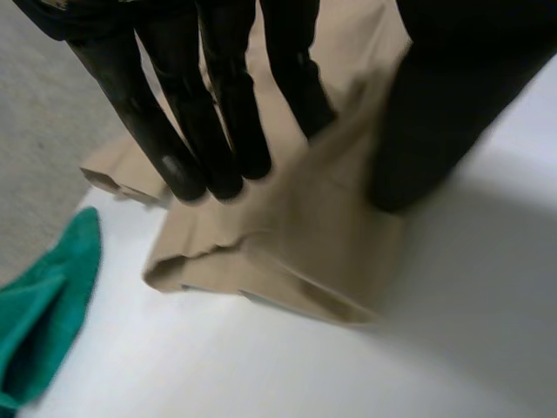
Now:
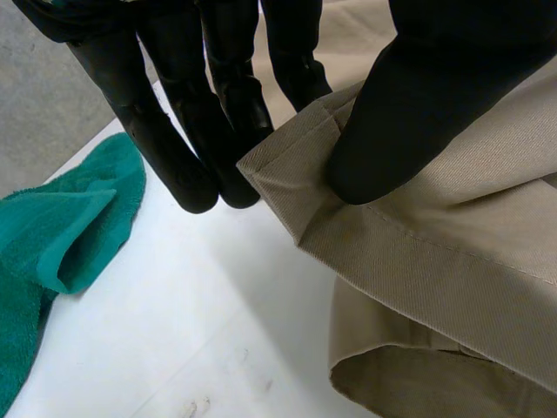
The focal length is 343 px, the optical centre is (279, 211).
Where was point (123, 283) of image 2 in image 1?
[75, 380]
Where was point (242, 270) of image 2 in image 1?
[175, 348]
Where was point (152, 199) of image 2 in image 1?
[106, 275]
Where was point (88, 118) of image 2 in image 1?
[61, 200]
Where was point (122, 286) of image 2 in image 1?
[74, 385]
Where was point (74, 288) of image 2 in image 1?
[26, 398]
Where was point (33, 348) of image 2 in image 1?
out of view
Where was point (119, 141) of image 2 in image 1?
[81, 218]
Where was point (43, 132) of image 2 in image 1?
[19, 225]
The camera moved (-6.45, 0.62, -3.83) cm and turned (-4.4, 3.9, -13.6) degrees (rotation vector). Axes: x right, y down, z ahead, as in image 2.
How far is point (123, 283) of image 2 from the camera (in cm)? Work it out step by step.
In image 1: (75, 380)
Lens distortion: small
Corrected for the turn = (75, 380) rotated by (4.4, -3.9, 13.6) degrees = (17, 300)
Shift in x = 17 - 123 = -106 px
Pixels from centre = 17 - 279 = -262 px
Depth = (focal length * move right - pixels from centre * move ahead) / shift = (343 * (-6.45) - (-262) * (-3.83)) / (-106) = (-2212.35 - 1003.46) / (-106) = -3215.81 / (-106) = 30.3 cm
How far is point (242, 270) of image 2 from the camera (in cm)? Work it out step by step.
In image 1: (175, 348)
Lens distortion: small
Corrected for the turn = (175, 348) rotated by (4.4, -3.9, 13.6) degrees = (125, 291)
Shift in x = 125 - 242 = -117 px
Pixels from centre = 125 - 279 = -154 px
Depth = (focal length * move right - pixels from centre * move ahead) / shift = (343 * (-6.45) - (-154) * (-3.83)) / (-117) = (-2212.35 - 589.82) / (-117) = -2802.17 / (-117) = 24.0 cm
